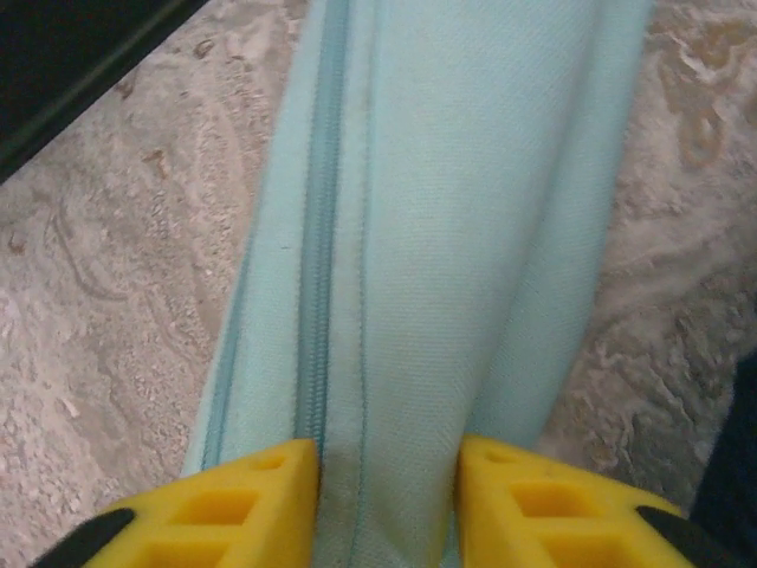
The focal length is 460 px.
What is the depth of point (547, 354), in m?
0.103
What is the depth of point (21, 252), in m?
0.168
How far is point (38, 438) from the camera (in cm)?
14.8
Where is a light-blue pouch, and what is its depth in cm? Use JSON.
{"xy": [450, 237], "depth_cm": 8.3}
